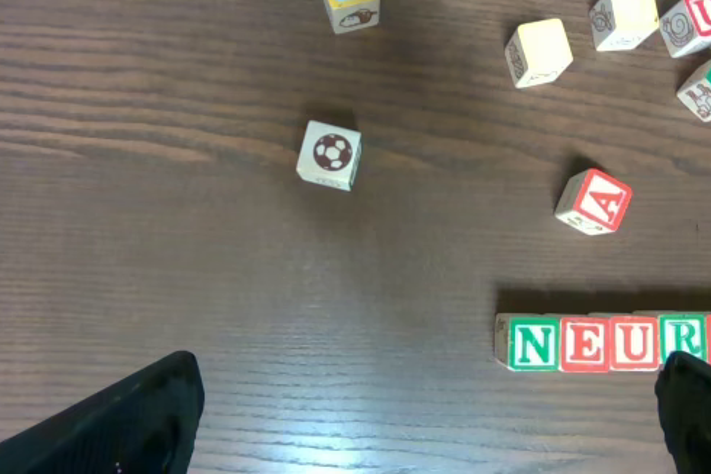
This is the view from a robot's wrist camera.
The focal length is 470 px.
1. State whether the block at (623,12) appears left or right of the gripper.
right
2. How far away along the pointing direction is the block at (623,12) from the gripper fingertips (inches)? Digits only.
10.0
3. Which way is the red-faced cube at (591,208), left or right of the gripper jaws?
right
4. What's the remaining forward stroke to the red-faced cube at (591,208) (inches)? Digits only.
7.1
5. Relative to the claw's center line in the wrist camera, how far up or down is the block at (623,12) (inches)?
2.2 up
